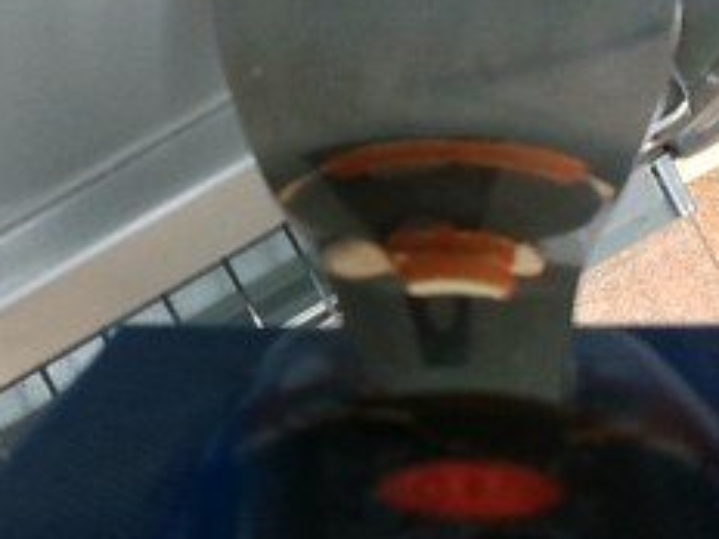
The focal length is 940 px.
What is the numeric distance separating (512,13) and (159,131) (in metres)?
0.059

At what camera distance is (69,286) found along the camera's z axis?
142mm

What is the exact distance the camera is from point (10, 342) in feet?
0.482

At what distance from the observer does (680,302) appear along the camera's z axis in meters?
0.379

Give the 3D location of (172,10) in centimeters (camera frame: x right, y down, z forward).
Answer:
(-2.6, -3.6, 13.1)

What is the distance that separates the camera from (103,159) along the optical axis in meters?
0.134

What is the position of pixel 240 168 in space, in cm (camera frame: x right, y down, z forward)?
(-1.7, -1.5, 13.8)

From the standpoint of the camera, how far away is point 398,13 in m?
0.096

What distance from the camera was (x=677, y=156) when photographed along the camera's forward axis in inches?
12.21

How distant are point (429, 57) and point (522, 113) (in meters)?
0.011

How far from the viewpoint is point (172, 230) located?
14.3 centimetres

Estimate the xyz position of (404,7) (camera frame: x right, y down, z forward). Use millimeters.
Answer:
(5, -27, 95)

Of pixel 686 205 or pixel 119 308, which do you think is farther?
pixel 686 205

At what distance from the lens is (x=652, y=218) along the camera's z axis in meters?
0.312

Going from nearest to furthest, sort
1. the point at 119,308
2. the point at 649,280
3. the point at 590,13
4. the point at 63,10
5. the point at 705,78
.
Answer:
the point at 590,13 < the point at 63,10 < the point at 119,308 < the point at 705,78 < the point at 649,280

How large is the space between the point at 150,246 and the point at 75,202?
1.3 cm

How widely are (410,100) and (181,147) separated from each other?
1.99 inches

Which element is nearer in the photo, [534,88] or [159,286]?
[534,88]

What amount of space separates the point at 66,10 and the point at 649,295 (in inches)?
11.65

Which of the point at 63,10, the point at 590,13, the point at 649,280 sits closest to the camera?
the point at 590,13

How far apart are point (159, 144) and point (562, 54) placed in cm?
6.4

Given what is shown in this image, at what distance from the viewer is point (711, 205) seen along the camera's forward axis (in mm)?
380
